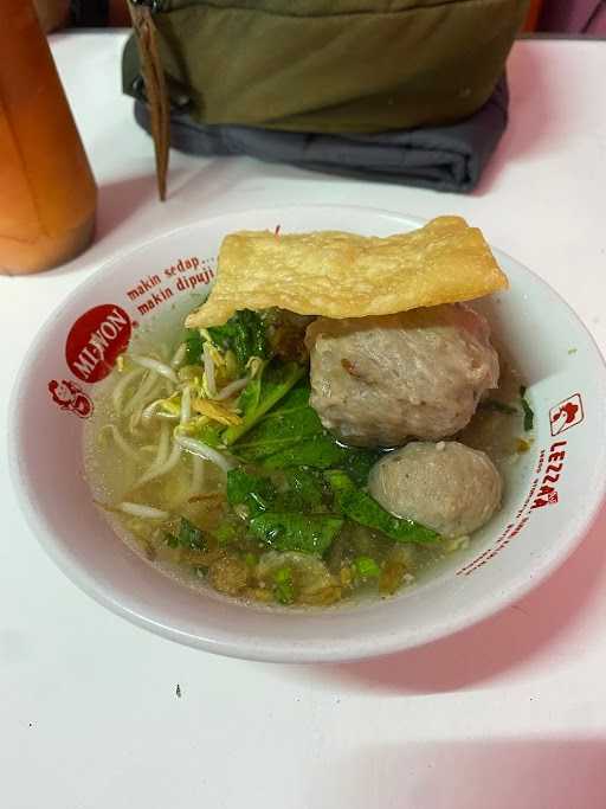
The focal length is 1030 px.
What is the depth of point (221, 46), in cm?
43.2
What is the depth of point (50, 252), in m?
0.443
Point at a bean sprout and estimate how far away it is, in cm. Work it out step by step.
Pixel: (206, 453)
Edge pixels: (176, 437), (233, 467)
Apparent span = sqrt((233 - 176)**2 + (467 - 437)**2) = 64 px
Real span ~ 2.3 cm
Distance = focal length * real span / apparent span = 1030 * 2.3 / 64 = 37.0 cm
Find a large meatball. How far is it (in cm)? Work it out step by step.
Pixel: (400, 373)
Edge pixels: (313, 387), (497, 357)
Apparent span = sqrt((497 - 313)**2 + (387 - 357)**2) = 186 px
Real span ~ 6.1 cm
Distance = focal length * real span / apparent span = 1030 * 6.1 / 186 = 33.8 cm
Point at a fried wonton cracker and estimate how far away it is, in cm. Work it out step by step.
Pixel: (352, 271)
Edge pixels: (217, 281), (494, 262)
Apparent span = sqrt((494 - 217)**2 + (281 - 262)**2) = 278 px
Real span ~ 9.0 cm
Distance = focal length * real span / apparent span = 1030 * 9.0 / 278 = 33.3 cm
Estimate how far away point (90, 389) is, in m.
0.370
